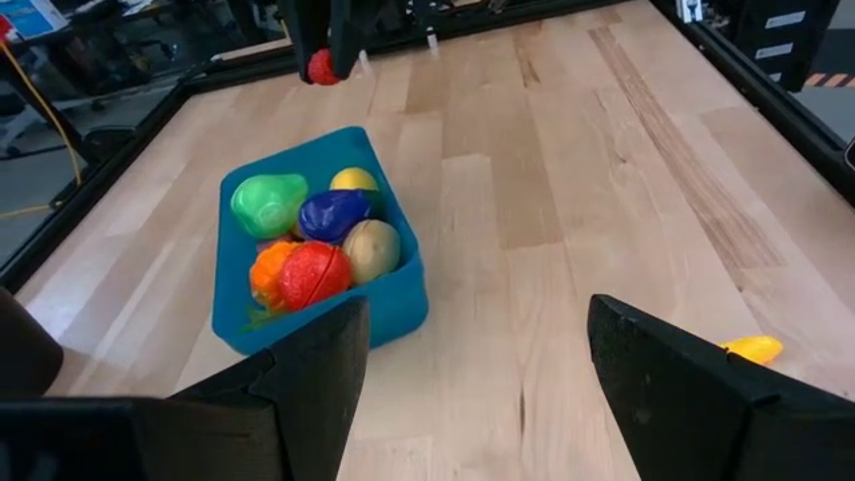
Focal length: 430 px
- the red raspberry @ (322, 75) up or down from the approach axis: up
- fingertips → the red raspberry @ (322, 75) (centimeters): 23
